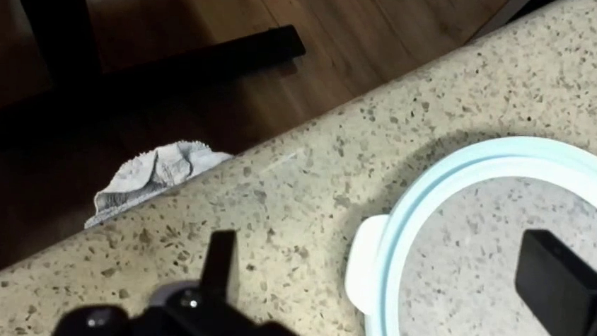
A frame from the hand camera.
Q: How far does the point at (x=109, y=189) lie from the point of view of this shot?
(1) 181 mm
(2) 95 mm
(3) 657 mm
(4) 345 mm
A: 4
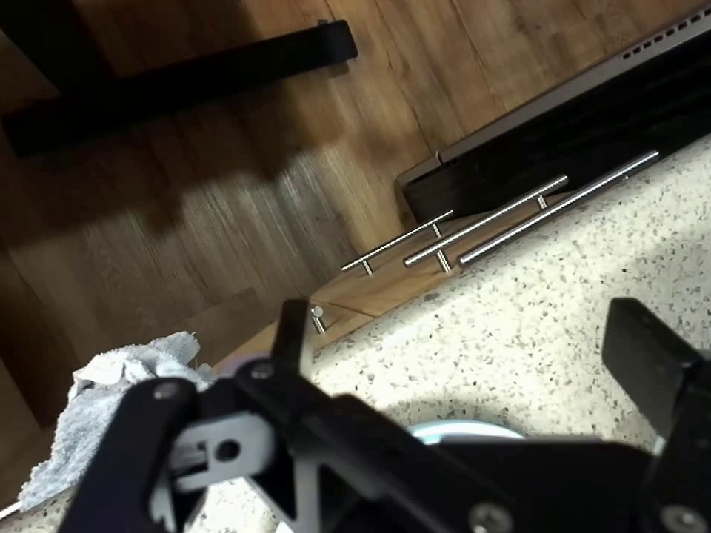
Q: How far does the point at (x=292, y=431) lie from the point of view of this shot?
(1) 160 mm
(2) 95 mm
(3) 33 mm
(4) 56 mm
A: 2
